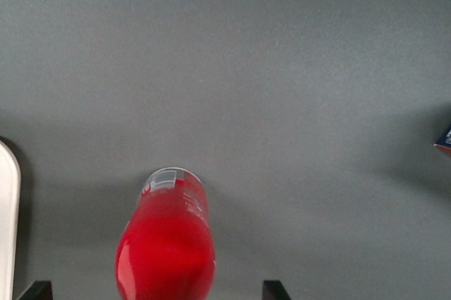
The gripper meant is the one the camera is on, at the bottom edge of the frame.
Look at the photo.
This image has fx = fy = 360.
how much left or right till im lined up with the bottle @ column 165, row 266 0.5 cm to the right
